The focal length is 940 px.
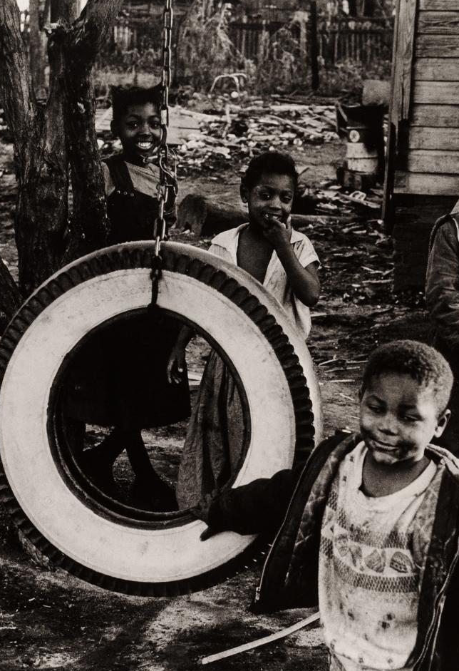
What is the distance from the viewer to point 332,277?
28.7ft

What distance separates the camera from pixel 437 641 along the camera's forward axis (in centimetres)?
201

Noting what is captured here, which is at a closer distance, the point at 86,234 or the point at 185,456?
the point at 185,456

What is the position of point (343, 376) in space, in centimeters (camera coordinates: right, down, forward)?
(78, 28, 646)

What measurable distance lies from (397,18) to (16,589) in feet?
22.3

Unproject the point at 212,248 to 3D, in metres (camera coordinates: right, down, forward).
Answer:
(-0.06, -0.28, 3.04)

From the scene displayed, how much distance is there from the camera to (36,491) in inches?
98.5

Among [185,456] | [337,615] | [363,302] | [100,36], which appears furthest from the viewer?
[363,302]

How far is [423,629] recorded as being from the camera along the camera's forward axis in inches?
77.4

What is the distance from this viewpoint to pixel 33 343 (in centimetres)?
246

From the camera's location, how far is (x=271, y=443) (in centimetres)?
238

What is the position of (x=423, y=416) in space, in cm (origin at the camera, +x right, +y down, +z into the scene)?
(41, 17, 198)

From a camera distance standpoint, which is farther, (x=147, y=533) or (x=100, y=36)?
(x=100, y=36)

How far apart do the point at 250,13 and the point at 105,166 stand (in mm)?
23342

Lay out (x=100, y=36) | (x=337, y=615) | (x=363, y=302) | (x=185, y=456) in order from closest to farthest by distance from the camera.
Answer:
(x=337, y=615) → (x=185, y=456) → (x=100, y=36) → (x=363, y=302)

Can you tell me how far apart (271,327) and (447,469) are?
0.59m

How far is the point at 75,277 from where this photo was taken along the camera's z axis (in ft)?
8.00

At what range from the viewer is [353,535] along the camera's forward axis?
2064 mm

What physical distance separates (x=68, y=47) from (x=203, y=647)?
240 cm

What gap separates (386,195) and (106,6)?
6.52 m

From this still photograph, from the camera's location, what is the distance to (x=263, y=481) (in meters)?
2.32

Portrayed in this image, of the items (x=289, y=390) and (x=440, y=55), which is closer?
(x=289, y=390)

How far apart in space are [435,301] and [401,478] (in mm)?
1400
